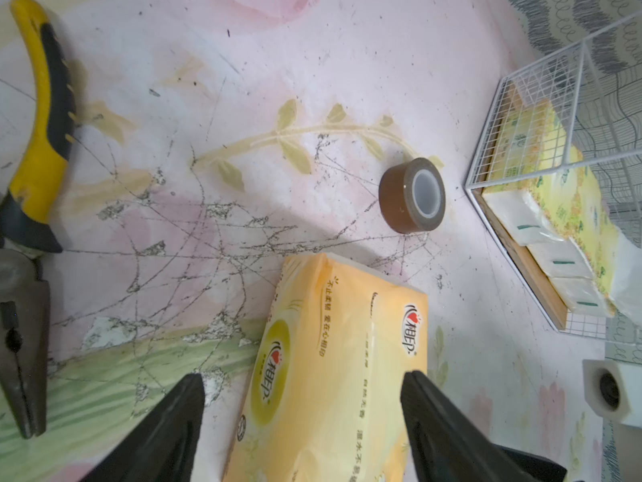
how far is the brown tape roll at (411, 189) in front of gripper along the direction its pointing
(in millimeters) 140 mm
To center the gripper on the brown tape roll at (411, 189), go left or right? Right
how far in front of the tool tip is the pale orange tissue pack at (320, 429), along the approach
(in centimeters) 0.7 cm
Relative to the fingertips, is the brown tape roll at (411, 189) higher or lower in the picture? Higher
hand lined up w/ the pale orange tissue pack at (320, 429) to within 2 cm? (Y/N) N
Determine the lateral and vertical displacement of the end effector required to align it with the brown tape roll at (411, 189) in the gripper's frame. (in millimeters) Right by 84 mm; up by 22 mm
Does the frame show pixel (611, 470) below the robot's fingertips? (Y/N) Y
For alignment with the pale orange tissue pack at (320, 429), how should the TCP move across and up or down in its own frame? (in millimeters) Right by 7 mm; down by 35 mm
